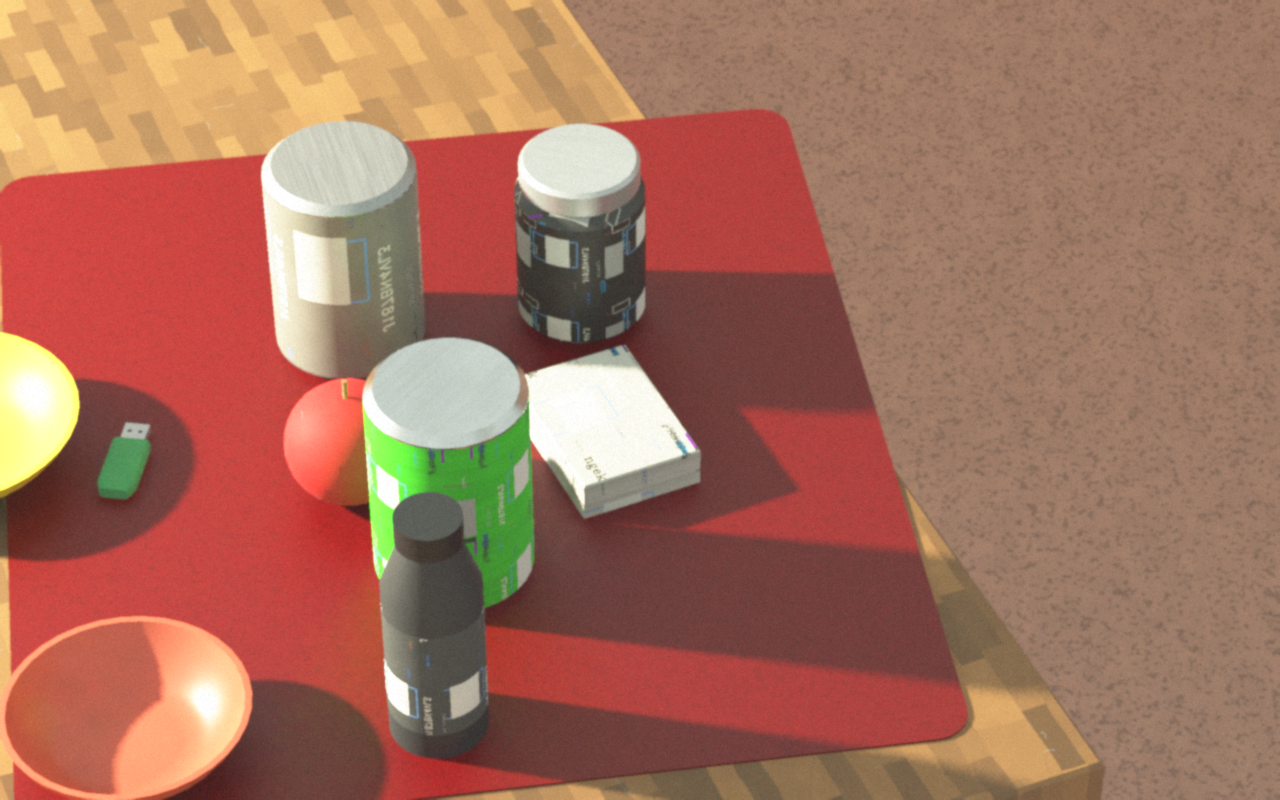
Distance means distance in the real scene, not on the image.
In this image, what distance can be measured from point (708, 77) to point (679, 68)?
30 millimetres

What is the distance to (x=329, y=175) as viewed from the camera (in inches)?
66.00

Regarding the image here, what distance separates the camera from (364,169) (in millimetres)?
1680

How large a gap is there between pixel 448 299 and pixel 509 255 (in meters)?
0.046

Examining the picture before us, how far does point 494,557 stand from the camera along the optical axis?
158.9 centimetres

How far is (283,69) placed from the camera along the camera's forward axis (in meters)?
1.930

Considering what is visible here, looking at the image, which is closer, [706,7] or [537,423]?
[537,423]

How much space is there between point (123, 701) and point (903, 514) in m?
0.376

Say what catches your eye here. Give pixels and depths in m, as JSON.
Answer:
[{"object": "USB stick", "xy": [125, 462], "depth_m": 1.676}, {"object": "box", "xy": [608, 432], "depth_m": 1.671}]

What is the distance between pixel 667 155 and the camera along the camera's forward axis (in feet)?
6.131

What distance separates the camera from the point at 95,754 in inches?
60.58

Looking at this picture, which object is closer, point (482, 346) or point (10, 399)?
point (482, 346)

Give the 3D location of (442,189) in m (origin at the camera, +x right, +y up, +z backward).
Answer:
(-0.104, 0.111, -1.847)

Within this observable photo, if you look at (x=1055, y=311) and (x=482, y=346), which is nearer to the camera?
(x=482, y=346)

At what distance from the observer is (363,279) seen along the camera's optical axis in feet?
5.533

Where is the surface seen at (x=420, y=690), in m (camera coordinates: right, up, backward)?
(-0.095, -0.125, -1.514)

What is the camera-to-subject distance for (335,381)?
1.652 meters

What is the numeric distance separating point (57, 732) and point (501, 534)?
215mm
